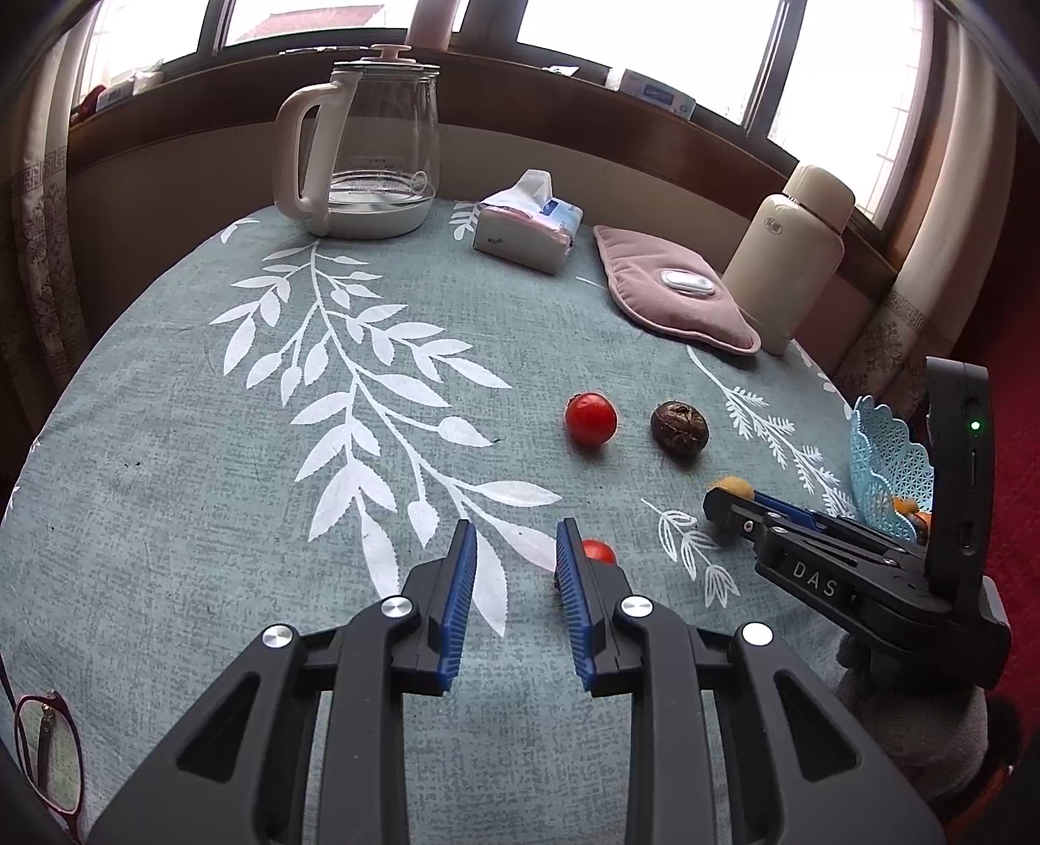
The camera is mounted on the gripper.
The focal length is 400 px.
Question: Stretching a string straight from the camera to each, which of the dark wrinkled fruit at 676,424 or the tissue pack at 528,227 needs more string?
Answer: the tissue pack

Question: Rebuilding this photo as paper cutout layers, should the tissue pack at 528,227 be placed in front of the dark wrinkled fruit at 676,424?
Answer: no

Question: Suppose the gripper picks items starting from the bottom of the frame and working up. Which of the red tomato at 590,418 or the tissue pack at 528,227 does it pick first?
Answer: the red tomato

